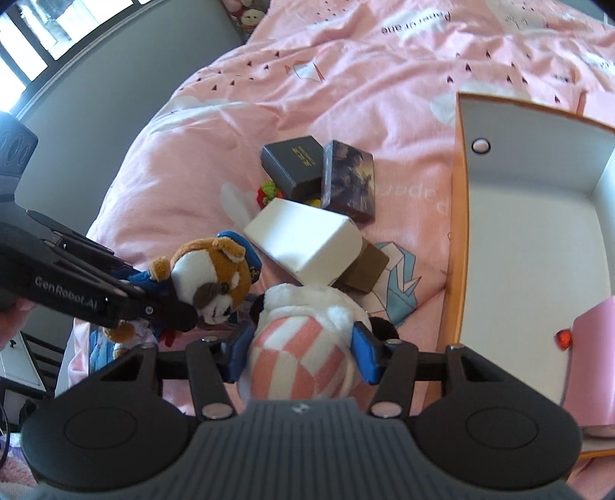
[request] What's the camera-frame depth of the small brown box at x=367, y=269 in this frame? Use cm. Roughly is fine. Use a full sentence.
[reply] From the lens, the small brown box at x=367, y=269 is about 26 cm away.
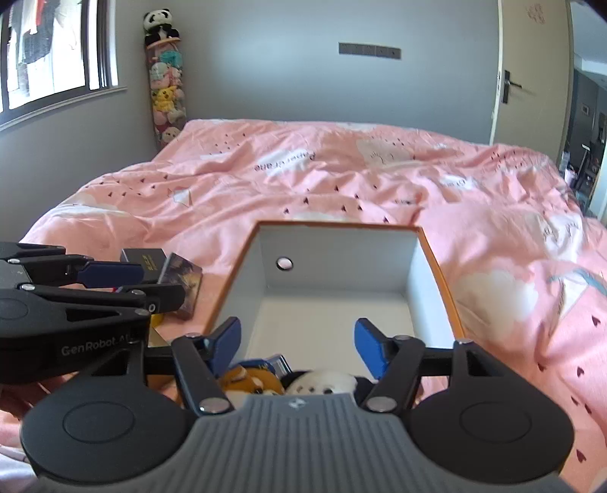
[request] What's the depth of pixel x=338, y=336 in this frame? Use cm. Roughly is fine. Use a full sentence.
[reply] From the lens, pixel x=338, y=336 is about 32 cm away.
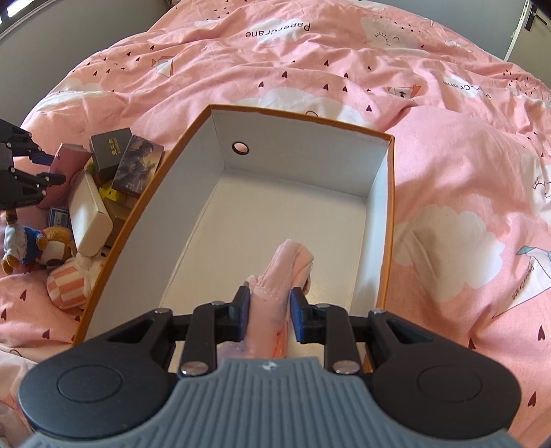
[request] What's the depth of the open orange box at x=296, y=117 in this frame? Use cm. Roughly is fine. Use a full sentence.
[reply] From the lens, the open orange box at x=296, y=117 is about 24 cm away.
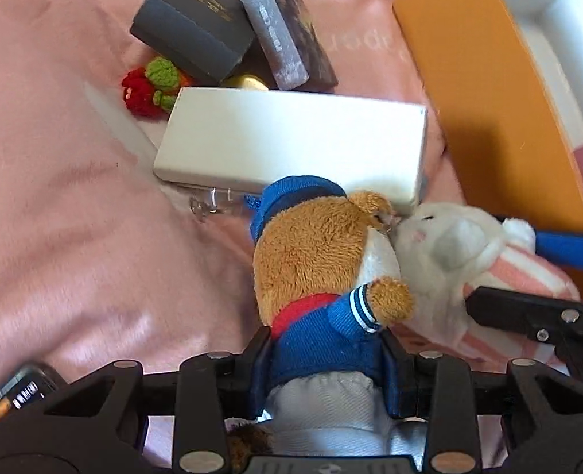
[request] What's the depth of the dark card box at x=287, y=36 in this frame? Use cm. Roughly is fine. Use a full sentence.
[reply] From the lens, the dark card box at x=287, y=36 is about 25 cm away.
